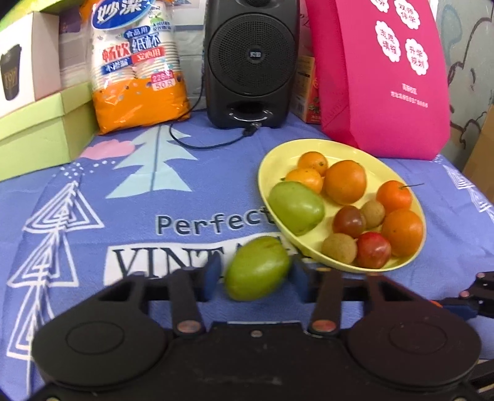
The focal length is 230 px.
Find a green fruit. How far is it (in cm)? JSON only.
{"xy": [258, 268], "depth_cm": 13.0}
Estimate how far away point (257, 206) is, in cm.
20.9
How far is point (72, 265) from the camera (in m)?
0.13
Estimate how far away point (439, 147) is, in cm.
33.6
